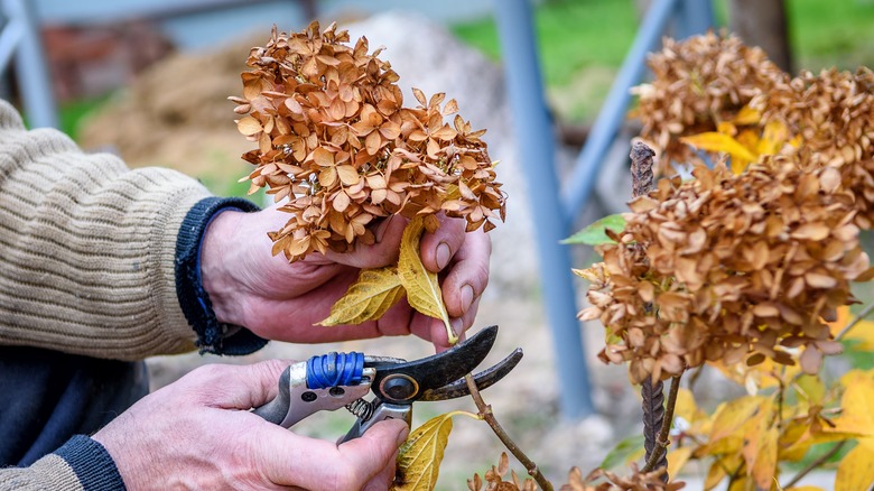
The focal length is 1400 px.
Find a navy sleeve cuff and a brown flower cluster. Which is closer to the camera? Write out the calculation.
Navy sleeve cuff: at (194, 283), depth ≈ 86.8 cm
Brown flower cluster: at (355, 144), depth ≈ 65.7 cm
Compare the depths: 65.7 < 86.8
Closer to the camera: brown flower cluster
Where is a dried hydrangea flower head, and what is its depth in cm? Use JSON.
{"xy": [727, 269], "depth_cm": 58.5}
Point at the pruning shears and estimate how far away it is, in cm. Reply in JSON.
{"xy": [382, 380], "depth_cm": 71.0}
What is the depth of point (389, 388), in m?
0.711
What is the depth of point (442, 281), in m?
0.734
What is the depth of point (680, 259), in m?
0.578
